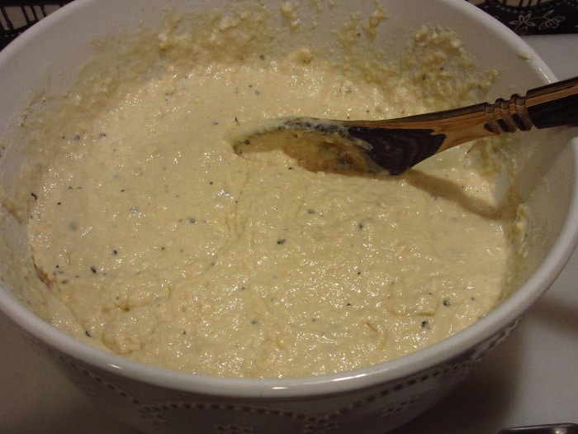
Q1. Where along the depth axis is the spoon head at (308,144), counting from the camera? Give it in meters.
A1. Close to 0.364 m.

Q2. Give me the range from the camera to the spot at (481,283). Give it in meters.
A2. Depth: 0.323 m.

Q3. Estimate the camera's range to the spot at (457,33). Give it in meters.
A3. Looks like 0.351 m.

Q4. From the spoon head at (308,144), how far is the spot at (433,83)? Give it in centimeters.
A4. About 6.5 cm.

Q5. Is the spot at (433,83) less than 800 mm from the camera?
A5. Yes.

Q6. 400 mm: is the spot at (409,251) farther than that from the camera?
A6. No.

